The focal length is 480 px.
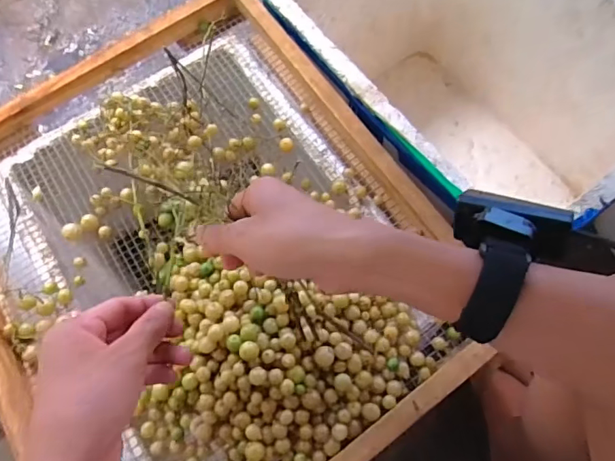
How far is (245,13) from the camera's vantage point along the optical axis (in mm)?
641

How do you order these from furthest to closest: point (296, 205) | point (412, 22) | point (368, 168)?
point (412, 22), point (368, 168), point (296, 205)

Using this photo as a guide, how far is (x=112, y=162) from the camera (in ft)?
1.86

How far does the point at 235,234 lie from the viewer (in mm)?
327

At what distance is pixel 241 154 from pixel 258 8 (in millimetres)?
202

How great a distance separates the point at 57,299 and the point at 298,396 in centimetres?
28.4

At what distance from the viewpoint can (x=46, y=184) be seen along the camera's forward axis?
589mm

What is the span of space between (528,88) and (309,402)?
633 mm

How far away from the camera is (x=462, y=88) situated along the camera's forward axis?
88.2 centimetres

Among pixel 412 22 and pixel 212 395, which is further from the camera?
pixel 412 22

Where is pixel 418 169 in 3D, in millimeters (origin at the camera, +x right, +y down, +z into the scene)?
(123, -68, 528)

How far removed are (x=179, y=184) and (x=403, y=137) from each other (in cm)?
26.4

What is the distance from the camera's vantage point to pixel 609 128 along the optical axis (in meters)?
0.68

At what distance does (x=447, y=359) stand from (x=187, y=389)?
0.25m

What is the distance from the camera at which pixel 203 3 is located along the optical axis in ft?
2.08

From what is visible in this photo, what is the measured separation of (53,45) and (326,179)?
81.8 cm

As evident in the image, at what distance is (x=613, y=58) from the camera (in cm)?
62.2

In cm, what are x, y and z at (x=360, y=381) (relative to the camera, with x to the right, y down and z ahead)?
(5.1, 14.4, 46.9)

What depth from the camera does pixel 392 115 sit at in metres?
0.54

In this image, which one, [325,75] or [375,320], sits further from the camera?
[325,75]

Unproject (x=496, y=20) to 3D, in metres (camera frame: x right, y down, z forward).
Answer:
(0.303, -0.339, 0.757)

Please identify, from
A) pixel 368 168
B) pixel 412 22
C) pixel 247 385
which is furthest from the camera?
pixel 412 22

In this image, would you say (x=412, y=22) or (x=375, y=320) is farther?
(x=412, y=22)
